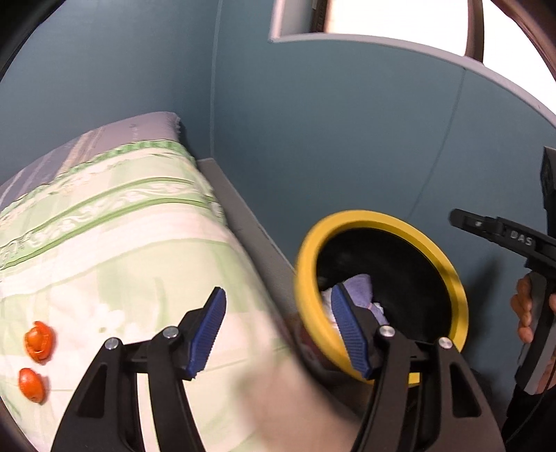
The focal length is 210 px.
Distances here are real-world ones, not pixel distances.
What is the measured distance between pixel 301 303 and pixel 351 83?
0.472 meters

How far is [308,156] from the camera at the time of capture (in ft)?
2.001

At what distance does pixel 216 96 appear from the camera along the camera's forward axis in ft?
3.889

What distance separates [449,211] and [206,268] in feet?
1.332

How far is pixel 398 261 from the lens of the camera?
33.4 centimetres

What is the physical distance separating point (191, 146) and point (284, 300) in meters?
1.304

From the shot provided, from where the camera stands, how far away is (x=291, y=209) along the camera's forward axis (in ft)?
2.570

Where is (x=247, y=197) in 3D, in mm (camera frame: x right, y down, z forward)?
(-167, -213, 1148)

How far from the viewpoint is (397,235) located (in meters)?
0.323

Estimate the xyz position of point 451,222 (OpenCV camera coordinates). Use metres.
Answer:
(0.172, -0.014, 0.159)

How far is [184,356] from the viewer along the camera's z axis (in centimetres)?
6.2

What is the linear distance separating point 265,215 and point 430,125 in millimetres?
817

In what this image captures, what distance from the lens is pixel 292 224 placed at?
31.86 inches

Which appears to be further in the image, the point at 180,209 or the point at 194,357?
the point at 180,209

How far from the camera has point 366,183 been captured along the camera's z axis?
452 millimetres

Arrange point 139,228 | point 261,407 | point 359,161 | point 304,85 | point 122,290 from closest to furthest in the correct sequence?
point 261,407
point 122,290
point 139,228
point 359,161
point 304,85

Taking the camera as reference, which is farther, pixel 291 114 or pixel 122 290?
pixel 291 114

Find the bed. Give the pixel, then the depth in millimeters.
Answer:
(115, 222), 272 millimeters
